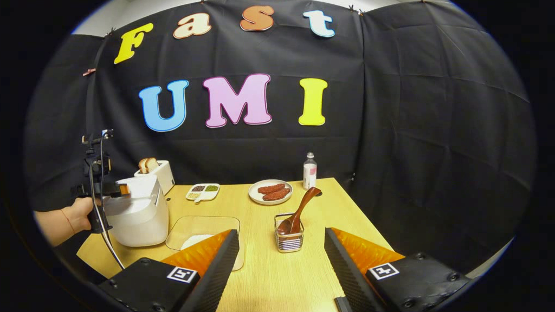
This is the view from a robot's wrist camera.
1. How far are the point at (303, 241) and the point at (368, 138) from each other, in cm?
78.4 centimeters.
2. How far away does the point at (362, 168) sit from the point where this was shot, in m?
1.011 meters.
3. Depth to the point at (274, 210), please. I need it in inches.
25.5 inches.
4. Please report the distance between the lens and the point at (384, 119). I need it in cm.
81.0 centimeters.
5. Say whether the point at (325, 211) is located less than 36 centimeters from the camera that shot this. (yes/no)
No.
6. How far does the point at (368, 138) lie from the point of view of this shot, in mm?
935 millimeters.
